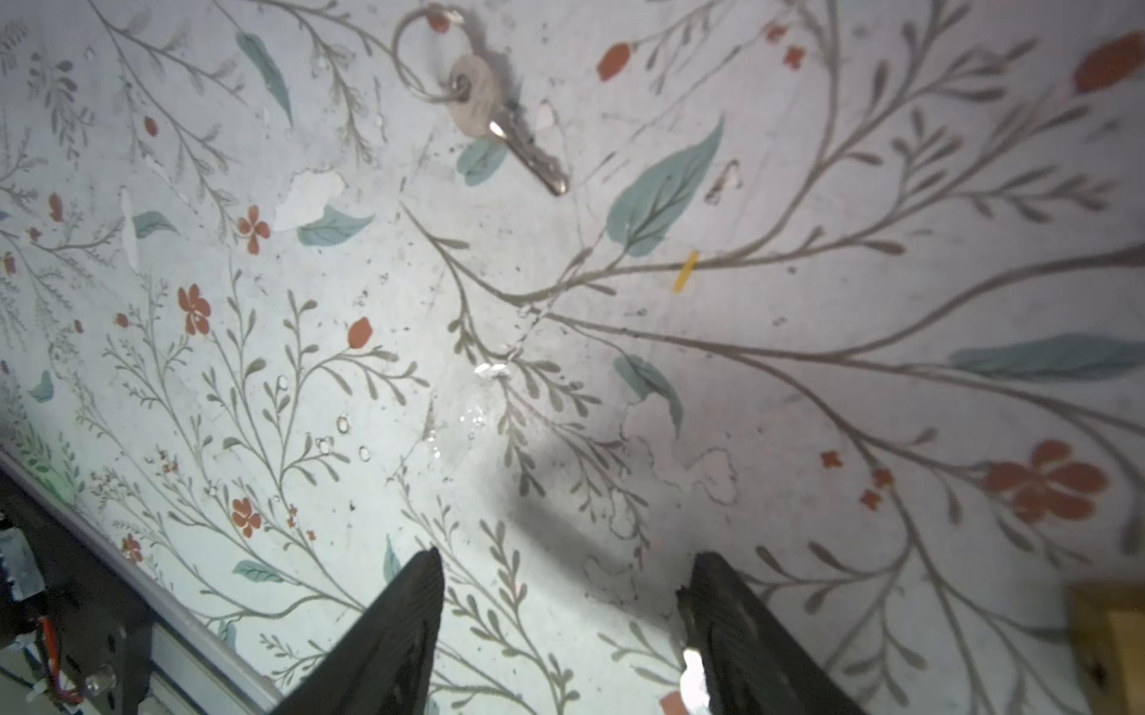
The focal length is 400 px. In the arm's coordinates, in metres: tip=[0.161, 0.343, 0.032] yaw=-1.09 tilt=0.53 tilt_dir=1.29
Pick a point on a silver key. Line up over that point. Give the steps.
Silver key: pixel (483, 117)
Spot straight below the gripper: (585, 542)
Gap right in the picture: about -0.025 m
Gap up in the picture: about 0.105 m
Picture right, in the arm's axes = (cos(yaw), sin(yaw)) = (cos(-1.09), sin(-1.09)) = (0.462, -0.887)
Picture up, in the arm's axes = (-sin(yaw), cos(yaw)) = (0.887, 0.462)
Move = gap right * picture right + gap up * picture up = -0.025 * (0.462, -0.887) + 0.105 * (0.887, 0.462) = (0.082, 0.071) m
Target = tip + move = (0.161, 0.343) + (0.082, 0.071) = (0.243, 0.414) m
Distance to move = sqrt(0.082^2 + 0.071^2) = 0.108 m
Lined up to begin with (within 0.02 m)? 0.108 >= 0.02, so no
